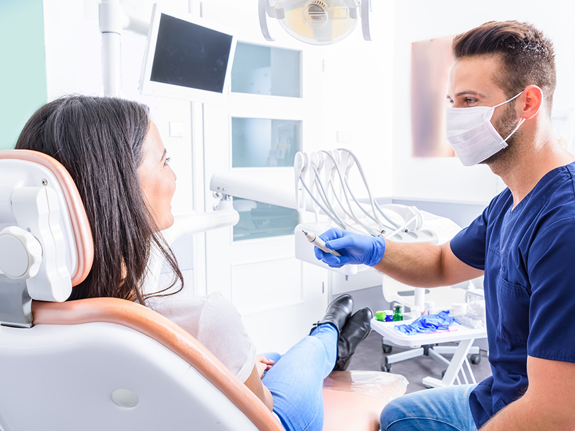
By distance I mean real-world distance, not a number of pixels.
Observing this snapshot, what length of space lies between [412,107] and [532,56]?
2693 mm

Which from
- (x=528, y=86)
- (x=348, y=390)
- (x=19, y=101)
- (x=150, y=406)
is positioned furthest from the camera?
(x=19, y=101)

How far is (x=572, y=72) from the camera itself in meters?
2.86

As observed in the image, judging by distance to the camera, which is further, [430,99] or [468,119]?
[430,99]

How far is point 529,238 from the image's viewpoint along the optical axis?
1.00 meters

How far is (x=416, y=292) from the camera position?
2.47 m

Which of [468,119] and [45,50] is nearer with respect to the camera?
[468,119]

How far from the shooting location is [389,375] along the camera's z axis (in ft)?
6.49

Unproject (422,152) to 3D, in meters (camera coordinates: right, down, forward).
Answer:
(1.02, -0.47, 3.72)

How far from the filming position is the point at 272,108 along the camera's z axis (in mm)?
3253

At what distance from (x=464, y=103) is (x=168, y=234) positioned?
0.88 metres

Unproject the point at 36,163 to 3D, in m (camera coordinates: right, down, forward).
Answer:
(-0.30, -0.06, 0.65)

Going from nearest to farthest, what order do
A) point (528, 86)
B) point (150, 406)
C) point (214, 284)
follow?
point (150, 406)
point (528, 86)
point (214, 284)

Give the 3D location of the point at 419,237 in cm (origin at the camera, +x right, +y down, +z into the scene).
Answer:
(39, 6, 148)

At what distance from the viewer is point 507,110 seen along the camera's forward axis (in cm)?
118

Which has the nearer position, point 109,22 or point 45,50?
point 109,22

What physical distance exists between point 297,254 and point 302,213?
136mm

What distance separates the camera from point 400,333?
2206 mm

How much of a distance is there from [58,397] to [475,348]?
2.98 m

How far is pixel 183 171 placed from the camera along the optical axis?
2934mm

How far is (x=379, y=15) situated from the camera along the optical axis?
12.5ft

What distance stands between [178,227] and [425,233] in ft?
2.40

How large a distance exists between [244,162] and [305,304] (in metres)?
1.05
